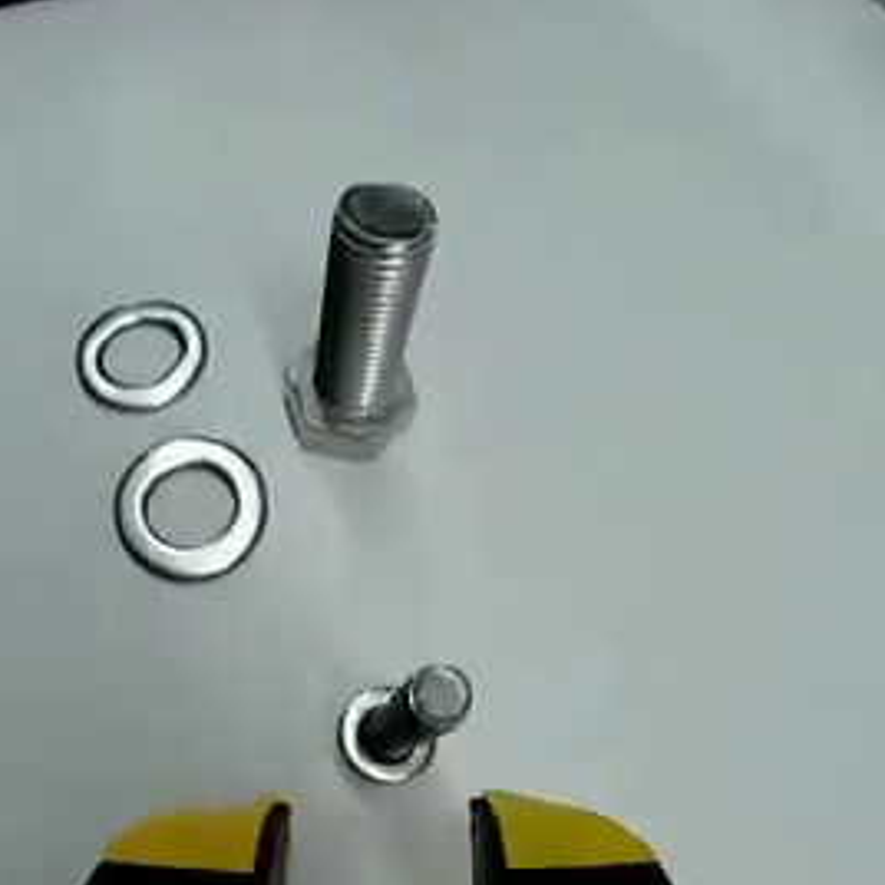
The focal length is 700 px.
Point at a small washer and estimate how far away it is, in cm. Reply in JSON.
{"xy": [209, 563], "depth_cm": 15.7}
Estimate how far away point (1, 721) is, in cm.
13.7
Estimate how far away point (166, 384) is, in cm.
17.7
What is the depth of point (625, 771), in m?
0.146
